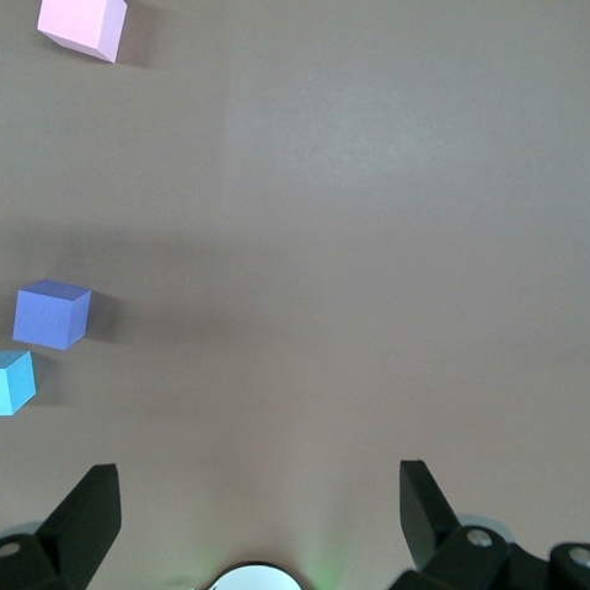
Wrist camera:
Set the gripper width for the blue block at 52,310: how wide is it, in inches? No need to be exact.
3 in
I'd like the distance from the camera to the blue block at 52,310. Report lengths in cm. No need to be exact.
53 cm
